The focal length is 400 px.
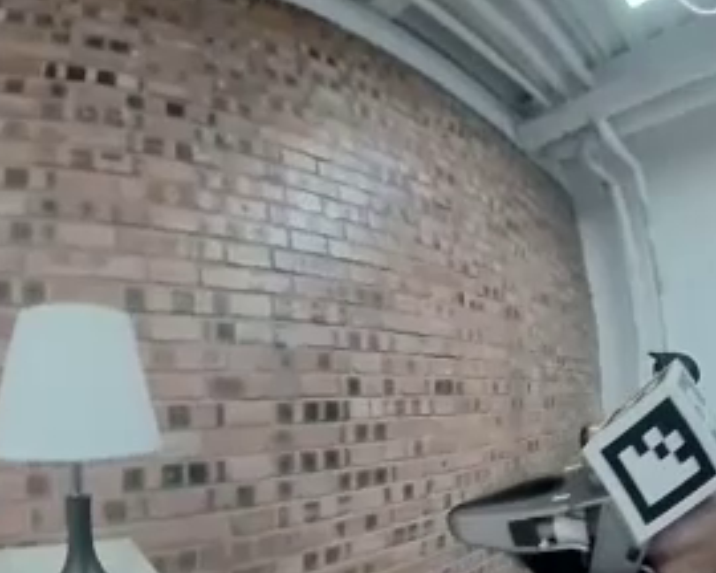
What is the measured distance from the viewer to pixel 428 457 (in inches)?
48.36

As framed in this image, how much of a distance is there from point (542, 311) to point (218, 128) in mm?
1739

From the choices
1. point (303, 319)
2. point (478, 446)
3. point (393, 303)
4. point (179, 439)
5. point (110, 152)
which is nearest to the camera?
point (179, 439)

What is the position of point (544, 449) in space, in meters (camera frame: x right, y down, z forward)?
(0.920, 0.691, 1.890)

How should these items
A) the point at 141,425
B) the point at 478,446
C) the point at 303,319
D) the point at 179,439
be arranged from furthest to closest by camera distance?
1. the point at 478,446
2. the point at 303,319
3. the point at 179,439
4. the point at 141,425

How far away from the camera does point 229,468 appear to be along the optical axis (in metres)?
0.752

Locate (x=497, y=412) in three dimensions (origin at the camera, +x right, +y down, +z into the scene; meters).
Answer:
(0.552, 0.448, 1.589)

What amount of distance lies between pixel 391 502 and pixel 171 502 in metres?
0.660

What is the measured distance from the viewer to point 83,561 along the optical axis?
12.52 inches

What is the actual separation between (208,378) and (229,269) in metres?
0.257

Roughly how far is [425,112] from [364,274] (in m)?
0.942

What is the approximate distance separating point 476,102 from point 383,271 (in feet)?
4.743

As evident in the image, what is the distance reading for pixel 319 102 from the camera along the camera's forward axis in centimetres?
131.8

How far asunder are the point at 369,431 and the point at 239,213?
650 mm

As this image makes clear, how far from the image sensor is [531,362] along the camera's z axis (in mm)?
1912

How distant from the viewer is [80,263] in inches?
25.77

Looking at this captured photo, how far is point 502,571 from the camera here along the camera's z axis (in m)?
1.478

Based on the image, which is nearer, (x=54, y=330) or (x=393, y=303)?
(x=54, y=330)

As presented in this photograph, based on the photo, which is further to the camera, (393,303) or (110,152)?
(393,303)

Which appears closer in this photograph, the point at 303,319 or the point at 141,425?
the point at 141,425

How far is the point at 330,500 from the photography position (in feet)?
3.025

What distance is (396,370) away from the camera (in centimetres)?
120.6

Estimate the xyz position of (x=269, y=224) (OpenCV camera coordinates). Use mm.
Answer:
(-209, -158, 1014)
